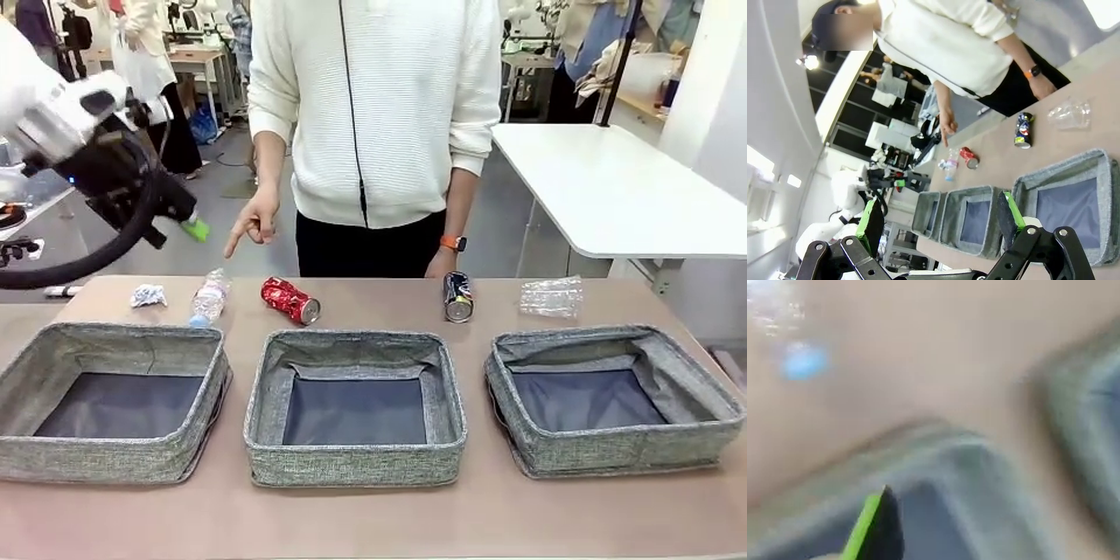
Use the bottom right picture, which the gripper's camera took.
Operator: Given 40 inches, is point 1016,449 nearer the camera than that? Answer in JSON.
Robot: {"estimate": true}
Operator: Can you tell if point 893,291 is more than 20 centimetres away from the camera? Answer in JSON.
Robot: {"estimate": true}
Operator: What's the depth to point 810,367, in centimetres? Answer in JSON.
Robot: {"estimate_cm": 34.9}
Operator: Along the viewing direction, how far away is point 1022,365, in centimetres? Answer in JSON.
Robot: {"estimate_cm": 39.7}
